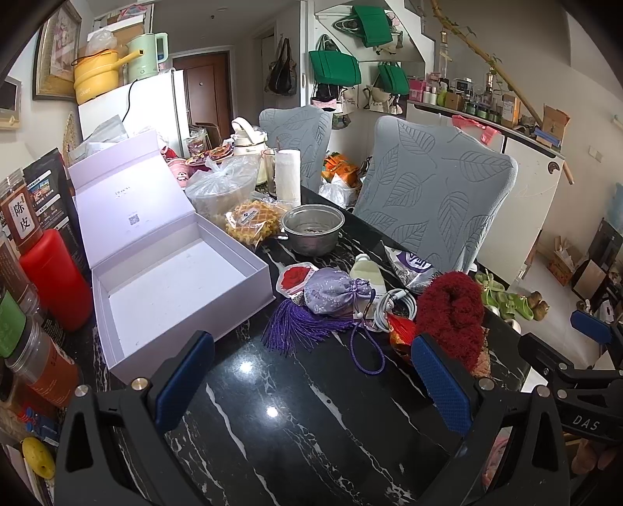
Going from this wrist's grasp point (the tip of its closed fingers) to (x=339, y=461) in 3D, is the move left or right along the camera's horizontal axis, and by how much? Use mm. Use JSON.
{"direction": "right", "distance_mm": 26}

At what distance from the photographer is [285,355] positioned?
0.247m

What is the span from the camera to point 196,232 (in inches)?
15.95

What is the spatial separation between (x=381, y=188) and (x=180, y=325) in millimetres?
631

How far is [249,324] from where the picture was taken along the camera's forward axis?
278mm

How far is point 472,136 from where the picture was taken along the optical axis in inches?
39.45

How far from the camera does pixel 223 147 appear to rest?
56.5 cm

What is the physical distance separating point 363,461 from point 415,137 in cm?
71.9

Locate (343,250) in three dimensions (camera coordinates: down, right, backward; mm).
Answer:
(-22, 55, -391)

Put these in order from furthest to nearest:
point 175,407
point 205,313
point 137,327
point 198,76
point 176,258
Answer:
point 198,76
point 176,258
point 137,327
point 205,313
point 175,407

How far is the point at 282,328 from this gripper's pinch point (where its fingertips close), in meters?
0.151

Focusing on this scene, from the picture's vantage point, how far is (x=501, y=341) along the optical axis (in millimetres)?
237

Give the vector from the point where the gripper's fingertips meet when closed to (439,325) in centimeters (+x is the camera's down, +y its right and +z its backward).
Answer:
(2.0, 11.5, -5.4)

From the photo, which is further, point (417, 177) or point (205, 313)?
point (417, 177)

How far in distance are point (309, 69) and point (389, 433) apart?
2.195 metres

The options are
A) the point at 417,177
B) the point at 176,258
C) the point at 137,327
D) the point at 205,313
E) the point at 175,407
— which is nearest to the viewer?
the point at 175,407

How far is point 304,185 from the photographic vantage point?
74.5cm

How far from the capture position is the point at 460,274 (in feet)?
0.683

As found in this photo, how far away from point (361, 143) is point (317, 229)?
84.37 inches

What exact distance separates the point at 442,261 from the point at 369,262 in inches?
12.70

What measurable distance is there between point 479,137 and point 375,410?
57.84 inches

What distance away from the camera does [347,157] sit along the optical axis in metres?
2.203

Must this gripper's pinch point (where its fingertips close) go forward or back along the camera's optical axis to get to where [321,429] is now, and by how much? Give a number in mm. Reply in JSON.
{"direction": "forward", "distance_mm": 52}

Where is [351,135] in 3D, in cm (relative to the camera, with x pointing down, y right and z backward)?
(-125.6, 40.4, -207.8)

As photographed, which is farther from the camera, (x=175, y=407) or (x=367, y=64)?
(x=367, y=64)

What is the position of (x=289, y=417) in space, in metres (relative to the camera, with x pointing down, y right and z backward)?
(0.145, -0.020, -0.192)
